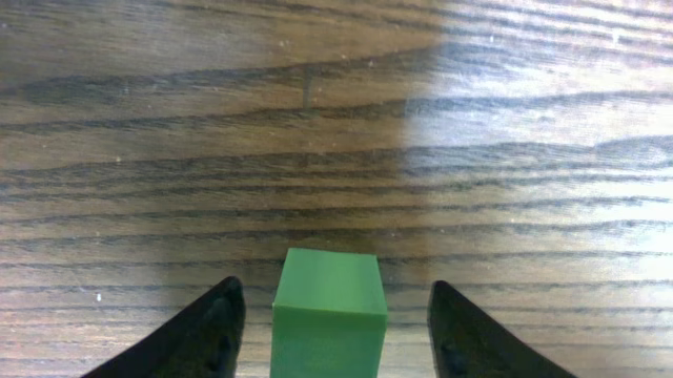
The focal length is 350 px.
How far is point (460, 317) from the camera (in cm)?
7.3
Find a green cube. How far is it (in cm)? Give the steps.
Position in the image: (330, 309)
Edge pixels: (273, 312), (385, 317)
Size in the image = sqrt((385 - 273)^2 + (317 - 312)^2) = 112 px
Actual size: about 2.5 cm
Distance from the camera = focal length * actual size / size in the image = 350 * 2.5 / 112 = 7.8 cm
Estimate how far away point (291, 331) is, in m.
0.078
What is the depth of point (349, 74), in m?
0.085
